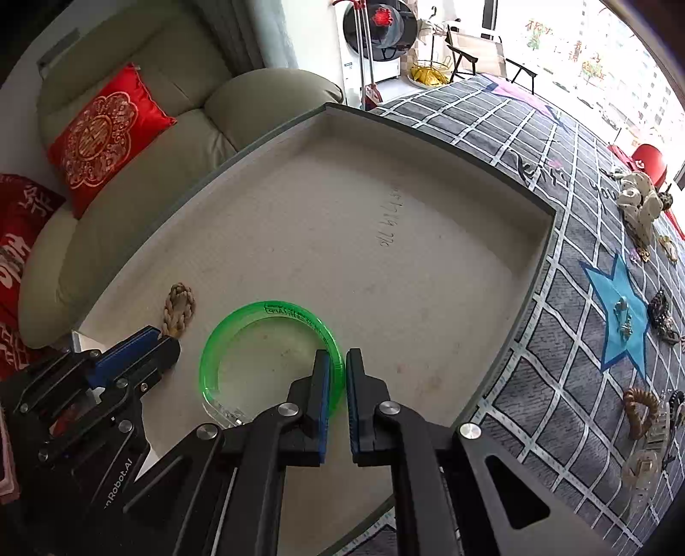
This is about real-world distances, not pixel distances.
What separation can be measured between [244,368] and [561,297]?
0.21 meters

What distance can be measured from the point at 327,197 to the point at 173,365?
15.3 cm

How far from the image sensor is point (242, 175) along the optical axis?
0.18 m

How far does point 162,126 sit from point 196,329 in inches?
27.74

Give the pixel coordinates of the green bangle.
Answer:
(240,338)

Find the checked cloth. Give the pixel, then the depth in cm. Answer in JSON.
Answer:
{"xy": [557, 342], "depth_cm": 12.1}

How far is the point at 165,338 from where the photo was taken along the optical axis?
12.9cm

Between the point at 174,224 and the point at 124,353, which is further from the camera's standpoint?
the point at 174,224

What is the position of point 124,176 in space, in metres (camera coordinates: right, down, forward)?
(-0.505, -0.277, 0.433)

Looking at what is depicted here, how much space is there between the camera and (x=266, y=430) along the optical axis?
0.07 metres

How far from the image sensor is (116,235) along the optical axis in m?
0.36

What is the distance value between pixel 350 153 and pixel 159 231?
161mm

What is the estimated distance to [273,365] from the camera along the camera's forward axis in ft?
0.44

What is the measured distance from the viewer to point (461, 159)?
15.4 centimetres

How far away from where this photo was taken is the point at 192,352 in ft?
0.46

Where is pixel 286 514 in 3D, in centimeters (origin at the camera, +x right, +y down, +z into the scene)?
(-2.6, 11.6, 9.9)

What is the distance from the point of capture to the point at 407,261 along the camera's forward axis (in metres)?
0.15

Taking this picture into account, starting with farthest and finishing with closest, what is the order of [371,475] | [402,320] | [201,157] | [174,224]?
[201,157], [174,224], [402,320], [371,475]

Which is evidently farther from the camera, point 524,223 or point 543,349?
point 524,223
